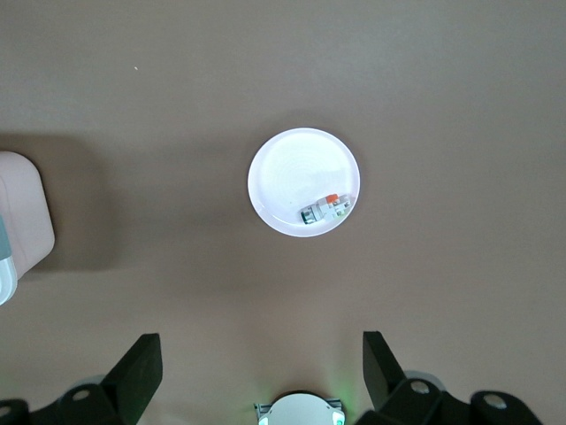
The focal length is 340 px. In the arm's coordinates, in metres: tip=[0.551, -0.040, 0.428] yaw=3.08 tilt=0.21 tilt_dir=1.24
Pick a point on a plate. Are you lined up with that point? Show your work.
Plate: at (303, 166)
Going straight down, the gripper lands at: (290, 168)
Error right in the image ≈ 0.022 m
Error up in the image ≈ 0.003 m
Image right, in the arm's axes = (cos(yaw), sin(yaw)) = (cos(3.08), sin(3.08)) = (-0.998, 0.062)
Image up, in the arm's axes = (-sin(yaw), cos(yaw)) = (-0.062, -0.998)
Move = error right × image right + error up × image up = 0.022 × (-0.998, 0.062) + 0.003 × (-0.062, -0.998) = (-0.022, -0.002) m
New position = tip + move = (0.551, -0.040) + (-0.022, -0.002) = (0.529, -0.042) m
Distance to move = √((-0.022)² + (-0.002)²) = 0.022 m
Lined up (within 0.02 m)? 0.022 ≥ 0.02, so no
